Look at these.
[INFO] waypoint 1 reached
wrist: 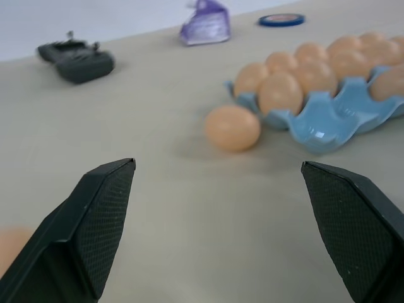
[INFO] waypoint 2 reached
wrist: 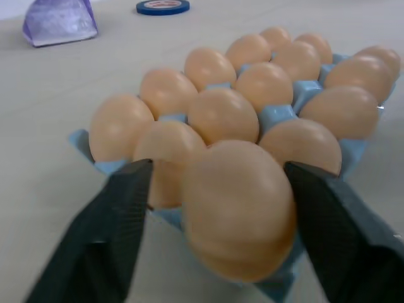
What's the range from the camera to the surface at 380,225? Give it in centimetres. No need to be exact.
6 cm.
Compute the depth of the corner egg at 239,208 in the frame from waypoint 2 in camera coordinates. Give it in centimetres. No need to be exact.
7 cm.
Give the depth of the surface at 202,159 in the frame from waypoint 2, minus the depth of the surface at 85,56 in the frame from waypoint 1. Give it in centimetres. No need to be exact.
-34 cm.
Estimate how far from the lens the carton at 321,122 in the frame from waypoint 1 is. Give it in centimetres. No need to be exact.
21 cm.
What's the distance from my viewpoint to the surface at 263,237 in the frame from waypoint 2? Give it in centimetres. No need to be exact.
7 cm.
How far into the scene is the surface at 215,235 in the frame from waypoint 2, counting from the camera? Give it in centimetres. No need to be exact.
8 cm.
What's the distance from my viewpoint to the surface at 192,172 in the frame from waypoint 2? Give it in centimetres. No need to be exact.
9 cm.
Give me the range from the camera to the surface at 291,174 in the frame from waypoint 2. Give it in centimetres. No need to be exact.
9 cm.
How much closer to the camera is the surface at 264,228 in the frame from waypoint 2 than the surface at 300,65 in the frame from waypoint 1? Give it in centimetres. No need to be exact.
17 cm.
